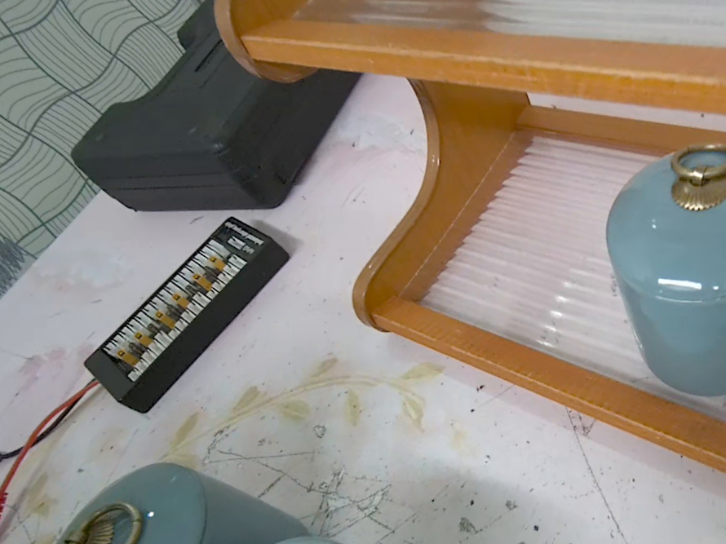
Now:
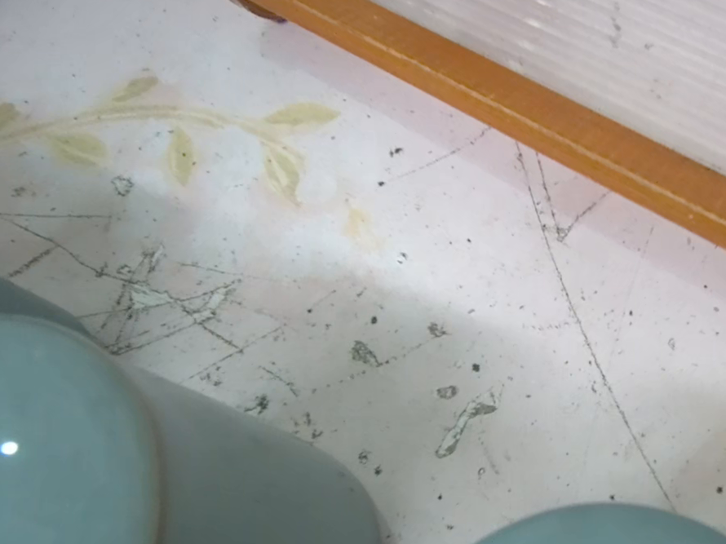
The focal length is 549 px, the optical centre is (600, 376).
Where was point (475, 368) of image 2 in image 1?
[535, 528]
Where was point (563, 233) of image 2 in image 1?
[587, 430]
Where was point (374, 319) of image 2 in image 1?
[472, 502]
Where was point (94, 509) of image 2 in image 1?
out of view
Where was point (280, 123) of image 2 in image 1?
[410, 379]
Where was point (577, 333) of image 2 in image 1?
[600, 498]
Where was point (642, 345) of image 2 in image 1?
[642, 502]
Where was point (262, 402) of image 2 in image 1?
out of view
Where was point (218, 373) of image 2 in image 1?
out of view
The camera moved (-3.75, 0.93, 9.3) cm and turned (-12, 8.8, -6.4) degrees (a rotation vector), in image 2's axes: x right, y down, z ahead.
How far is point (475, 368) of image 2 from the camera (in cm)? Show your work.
Match in image 1: (535, 528)
Lens distortion: small, but non-square pixels can throw off triangulation
Depth by eye ≈ 17.5 cm
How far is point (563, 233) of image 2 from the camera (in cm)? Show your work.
Match in image 1: (587, 430)
Lens distortion: small, but non-square pixels can throw off triangulation
Depth by eye ≈ 18.8 cm
